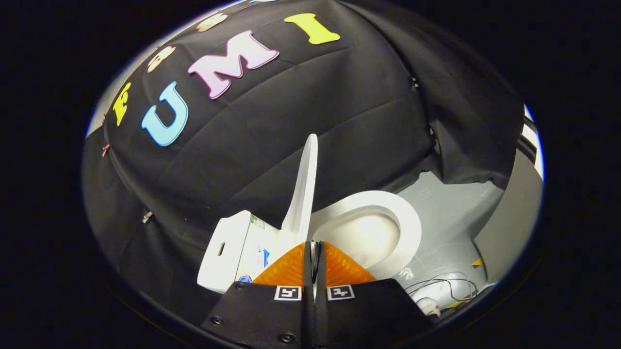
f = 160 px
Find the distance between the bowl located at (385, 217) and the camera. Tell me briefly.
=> About 46.2 cm from the camera.
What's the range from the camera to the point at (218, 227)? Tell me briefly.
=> The point at (218, 227) sits about 53.1 cm away.
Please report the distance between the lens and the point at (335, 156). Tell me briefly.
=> 73.6 cm or so.
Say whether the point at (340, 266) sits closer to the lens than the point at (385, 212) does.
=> yes
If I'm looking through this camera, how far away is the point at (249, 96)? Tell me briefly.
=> It's roughly 52.1 cm from the lens.
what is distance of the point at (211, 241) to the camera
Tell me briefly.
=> Maybe 46.3 cm.
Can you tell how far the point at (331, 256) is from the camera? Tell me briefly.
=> The point at (331, 256) sits about 10.9 cm away.
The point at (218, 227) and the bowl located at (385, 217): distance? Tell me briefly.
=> Looks like 62.3 cm.
